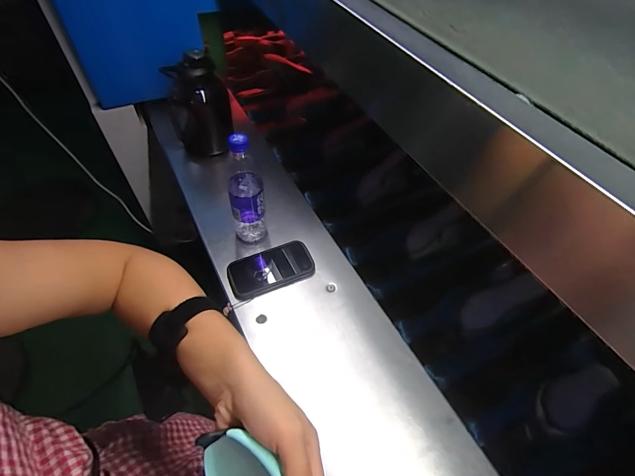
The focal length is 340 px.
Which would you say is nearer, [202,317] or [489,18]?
[202,317]

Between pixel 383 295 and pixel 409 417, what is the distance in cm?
23.4

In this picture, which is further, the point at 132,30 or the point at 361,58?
the point at 132,30

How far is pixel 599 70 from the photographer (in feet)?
1.14

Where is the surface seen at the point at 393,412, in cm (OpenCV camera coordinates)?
(11.5, 26.5, 52.2)

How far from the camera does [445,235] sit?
2.520 ft

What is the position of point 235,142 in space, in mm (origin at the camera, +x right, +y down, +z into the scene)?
(-125, -146, 529)

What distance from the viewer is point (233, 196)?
60.5cm

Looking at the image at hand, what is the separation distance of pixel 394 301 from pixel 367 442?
266mm

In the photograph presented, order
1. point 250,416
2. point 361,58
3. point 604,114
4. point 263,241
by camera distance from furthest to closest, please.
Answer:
point 361,58 → point 263,241 → point 604,114 → point 250,416

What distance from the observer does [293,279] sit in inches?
25.63

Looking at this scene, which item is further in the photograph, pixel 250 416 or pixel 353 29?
pixel 353 29

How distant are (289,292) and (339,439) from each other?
24.8 centimetres

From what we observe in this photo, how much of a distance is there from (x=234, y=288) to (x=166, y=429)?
24.1 cm

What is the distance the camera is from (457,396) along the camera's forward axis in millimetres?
583

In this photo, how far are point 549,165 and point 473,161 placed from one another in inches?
7.86

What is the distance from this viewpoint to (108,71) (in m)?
1.45

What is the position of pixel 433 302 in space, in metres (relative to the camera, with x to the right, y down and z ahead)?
(0.229, 0.127, 0.675)

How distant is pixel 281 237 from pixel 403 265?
10.48 inches

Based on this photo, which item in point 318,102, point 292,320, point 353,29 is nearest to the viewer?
point 292,320

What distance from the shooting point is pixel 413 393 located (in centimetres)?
53.8

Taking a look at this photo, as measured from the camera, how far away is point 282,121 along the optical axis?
3.570ft

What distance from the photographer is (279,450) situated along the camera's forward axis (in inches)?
9.39
